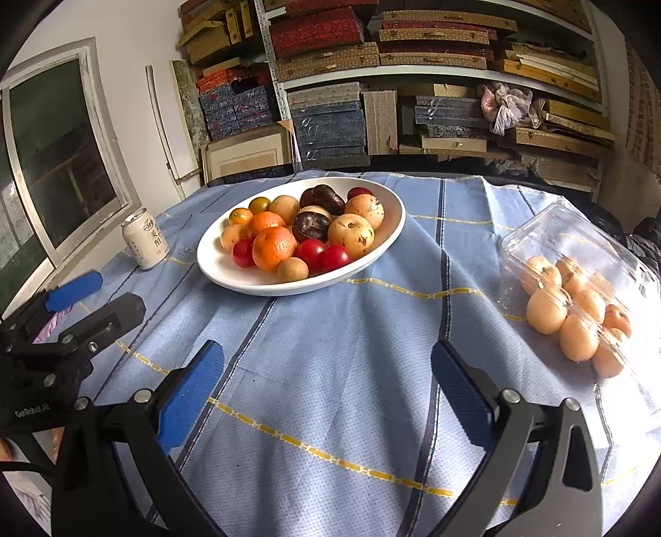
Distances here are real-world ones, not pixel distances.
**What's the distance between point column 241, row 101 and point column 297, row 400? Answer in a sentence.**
The distance of point column 241, row 101 from point column 297, row 400 is about 1.635 m.

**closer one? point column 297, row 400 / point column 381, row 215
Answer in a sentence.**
Between point column 297, row 400 and point column 381, row 215, the one closer to the camera is point column 297, row 400.

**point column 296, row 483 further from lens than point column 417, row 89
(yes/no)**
No.

